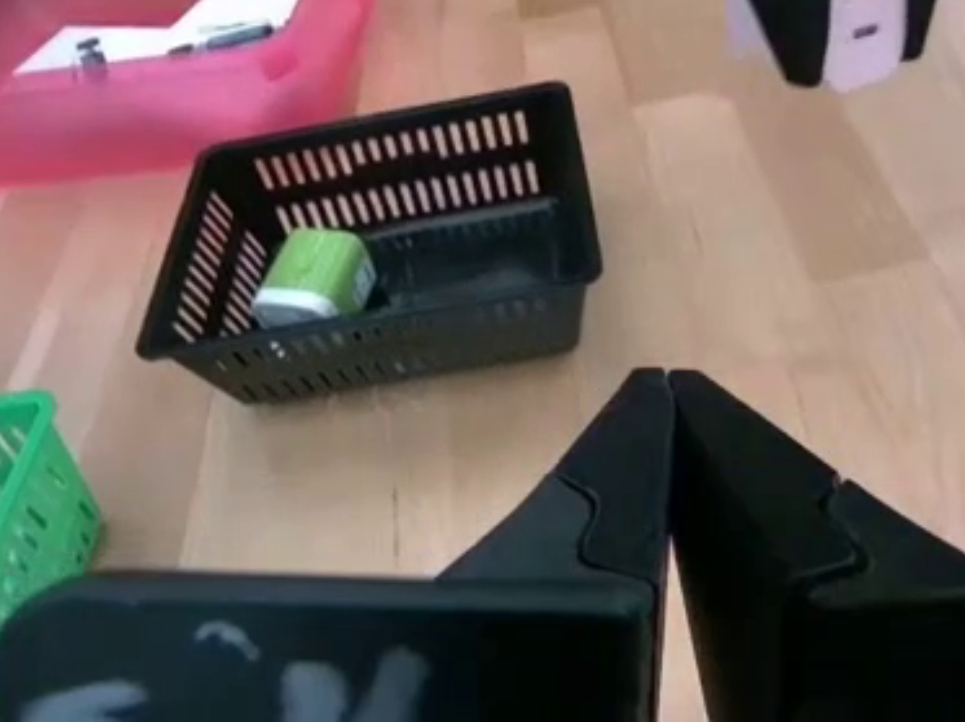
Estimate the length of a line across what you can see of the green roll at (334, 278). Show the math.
Real size ≈ 4.2 cm
Edge pixels: (262, 278), (376, 278)
Size in pixels = 376 − 262 = 114 px
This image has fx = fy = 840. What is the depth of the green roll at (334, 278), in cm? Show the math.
Depth = focal length × real size / size in pixels = 840 × 4.2 / 114 = 30.9 cm
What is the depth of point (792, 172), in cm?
36.1
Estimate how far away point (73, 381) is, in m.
0.338
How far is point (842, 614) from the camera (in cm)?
5.3
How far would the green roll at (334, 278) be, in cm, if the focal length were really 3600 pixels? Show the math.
Depth = focal length × real size / size in pixels = 3600 × 4.2 / 114 = 132.6 cm
